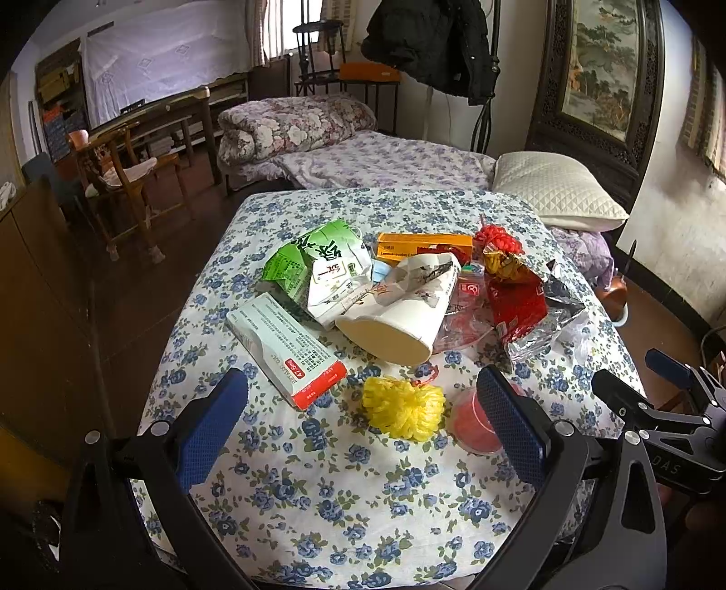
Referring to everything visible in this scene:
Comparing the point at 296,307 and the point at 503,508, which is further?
the point at 296,307

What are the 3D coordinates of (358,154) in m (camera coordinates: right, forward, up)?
(-0.022, 1.191, 0.633)

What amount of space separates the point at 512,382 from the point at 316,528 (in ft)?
0.600

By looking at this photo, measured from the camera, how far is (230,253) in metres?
0.314

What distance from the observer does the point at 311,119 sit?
116.7 cm

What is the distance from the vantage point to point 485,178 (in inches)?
38.81

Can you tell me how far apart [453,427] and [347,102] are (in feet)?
5.428

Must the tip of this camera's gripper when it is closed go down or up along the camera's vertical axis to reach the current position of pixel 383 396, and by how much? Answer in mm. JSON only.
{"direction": "down", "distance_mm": 29}

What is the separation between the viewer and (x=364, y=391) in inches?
6.74

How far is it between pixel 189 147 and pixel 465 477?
9.566 feet

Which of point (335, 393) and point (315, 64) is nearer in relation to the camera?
point (335, 393)

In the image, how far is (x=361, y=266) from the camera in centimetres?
22.6

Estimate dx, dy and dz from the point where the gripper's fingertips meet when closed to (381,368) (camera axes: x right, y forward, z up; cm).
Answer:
(1.5, 8.2, -2.6)

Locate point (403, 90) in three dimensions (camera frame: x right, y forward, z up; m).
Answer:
(0.258, 1.465, 1.297)

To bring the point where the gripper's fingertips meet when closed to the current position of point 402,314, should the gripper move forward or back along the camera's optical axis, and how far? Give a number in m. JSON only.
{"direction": "forward", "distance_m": 0.037}

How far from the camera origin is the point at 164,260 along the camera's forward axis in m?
1.114

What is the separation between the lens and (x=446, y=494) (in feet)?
0.462

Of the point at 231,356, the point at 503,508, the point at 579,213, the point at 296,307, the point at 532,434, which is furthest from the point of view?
the point at 579,213

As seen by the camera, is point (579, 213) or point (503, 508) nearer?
point (503, 508)

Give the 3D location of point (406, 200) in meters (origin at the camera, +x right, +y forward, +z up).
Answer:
(0.066, 0.406, 0.137)

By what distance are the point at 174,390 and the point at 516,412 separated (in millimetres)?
240

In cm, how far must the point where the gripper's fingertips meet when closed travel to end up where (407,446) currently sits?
8.5

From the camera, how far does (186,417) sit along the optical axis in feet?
0.224

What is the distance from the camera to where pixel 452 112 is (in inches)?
51.41

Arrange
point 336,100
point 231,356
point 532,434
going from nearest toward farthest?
point 532,434, point 231,356, point 336,100

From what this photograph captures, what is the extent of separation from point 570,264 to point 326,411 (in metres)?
0.361

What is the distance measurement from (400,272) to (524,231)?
25.2 cm
